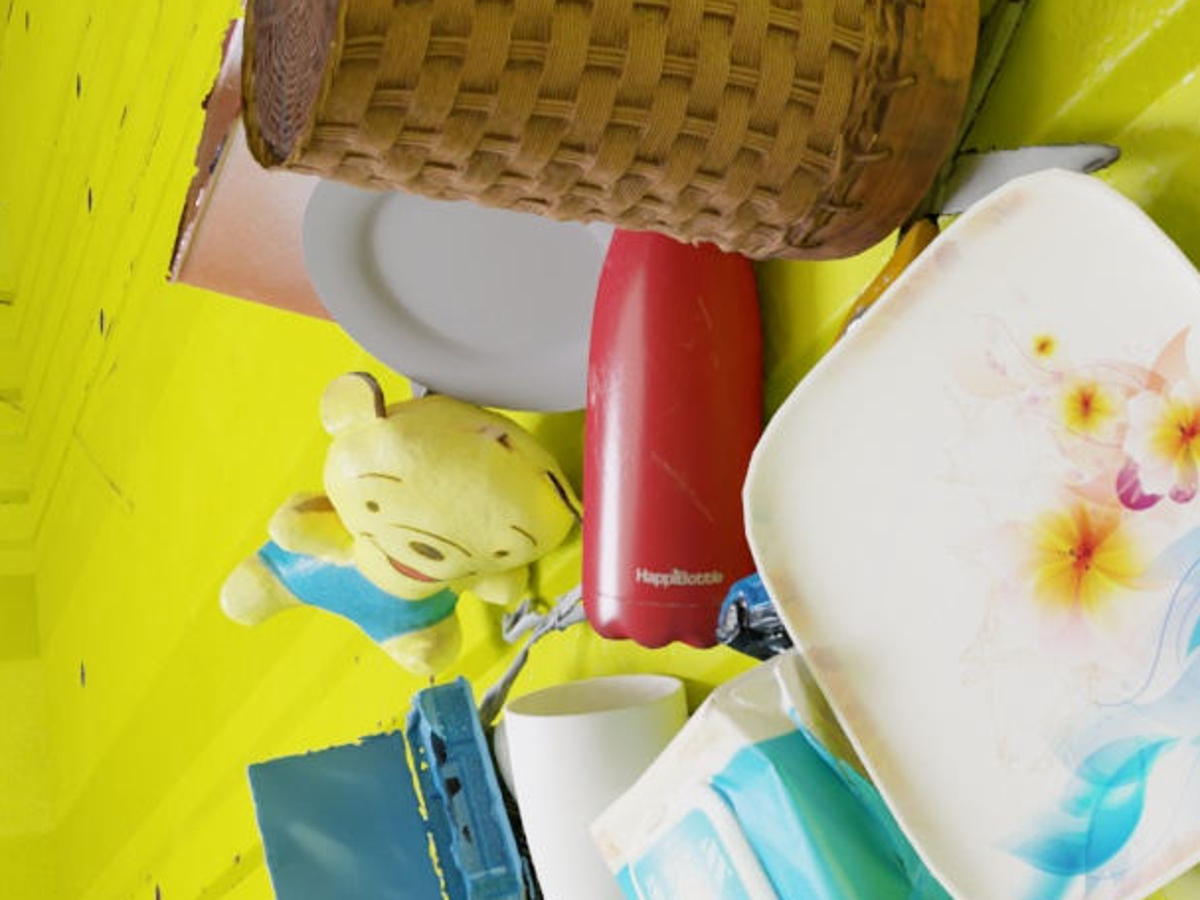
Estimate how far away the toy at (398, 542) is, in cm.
95.6
